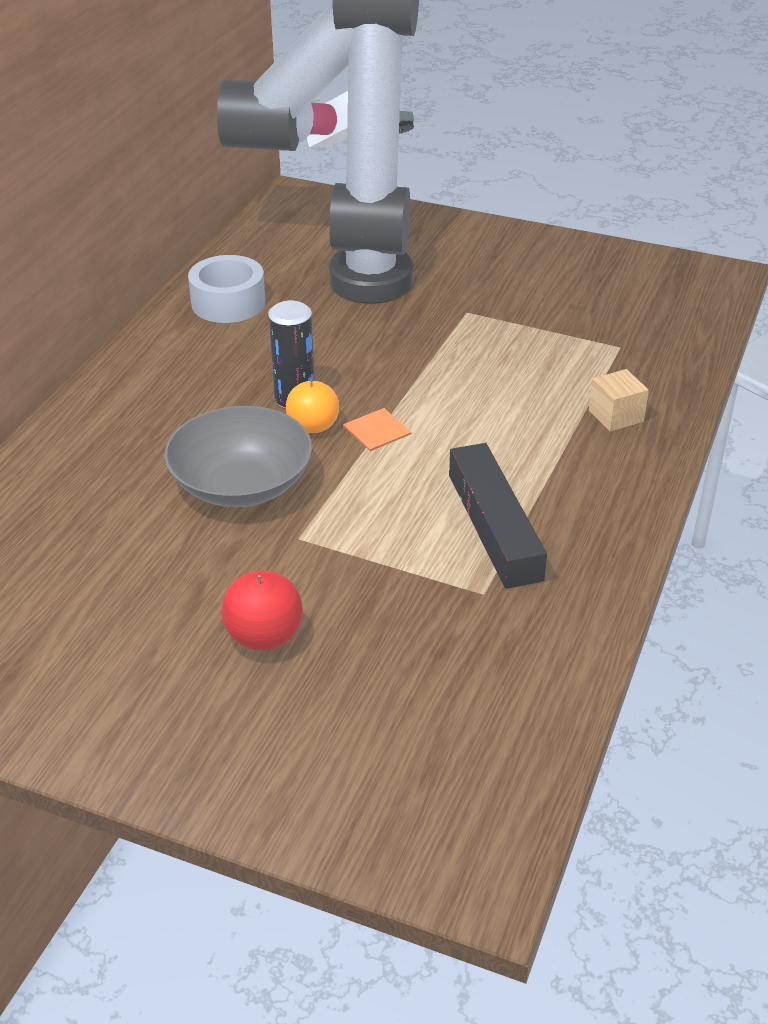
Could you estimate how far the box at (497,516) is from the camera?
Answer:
around 1.43 meters
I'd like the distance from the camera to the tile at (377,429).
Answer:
around 1.62 meters
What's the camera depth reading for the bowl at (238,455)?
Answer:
around 1.58 meters
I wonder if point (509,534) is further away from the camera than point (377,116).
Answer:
no
